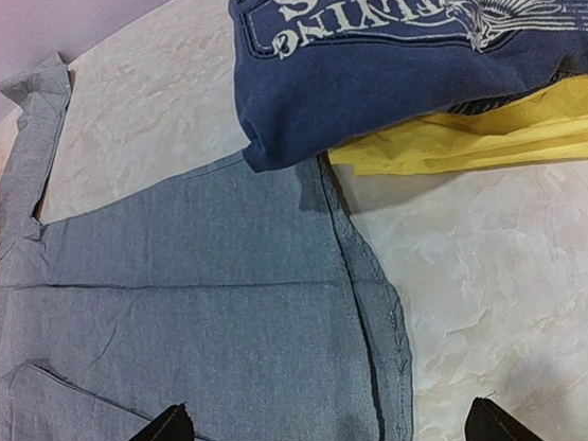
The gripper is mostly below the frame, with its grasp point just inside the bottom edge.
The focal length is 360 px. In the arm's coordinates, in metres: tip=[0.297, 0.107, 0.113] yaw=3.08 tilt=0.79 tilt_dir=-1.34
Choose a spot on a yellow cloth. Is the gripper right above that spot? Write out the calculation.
Yellow cloth: pixel (580, 118)
Going straight down, the gripper lands at: (382, 390)
Offset right in the picture ≈ 0.141 m
Offset up in the picture ≈ 0.146 m
Picture right, in the arm's axes = (cos(yaw), sin(yaw)) = (cos(3.08), sin(3.08)) = (-0.998, 0.062)
Picture up, in the arm's axes = (-sin(yaw), cos(yaw)) = (-0.062, -0.998)
Move = offset right × picture right + offset up × picture up = 0.141 × (-0.998, 0.062) + 0.146 × (-0.062, -0.998) = (-0.150, -0.137) m
New position = tip + move = (0.297, 0.107) + (-0.150, -0.137) = (0.147, -0.030) m
Length of the move = √((-0.150)² + (-0.137)²) = 0.203 m
Lined up (within 0.02 m)? 0.203 ≥ 0.02, so no
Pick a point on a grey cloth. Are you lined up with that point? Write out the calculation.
Grey cloth: pixel (224, 290)
Going straight down, the gripper lands at: (382, 390)
Offset right in the picture ≈ -0.100 m
Offset up in the picture ≈ 0.063 m
Picture right, in the arm's axes = (cos(yaw), sin(yaw)) = (cos(3.08), sin(3.08)) = (-0.998, 0.062)
Picture up, in the arm's axes = (-sin(yaw), cos(yaw)) = (-0.062, -0.998)
Move = offset right × picture right + offset up × picture up = -0.100 × (-0.998, 0.062) + 0.063 × (-0.062, -0.998) = (0.096, -0.069) m
New position = tip + move = (0.297, 0.107) + (0.096, -0.069) = (0.393, 0.038) m
Length of the move = √(0.096² + (-0.069)²) = 0.118 m
Lined up (within 0.02 m)? 0.118 ≥ 0.02, so no
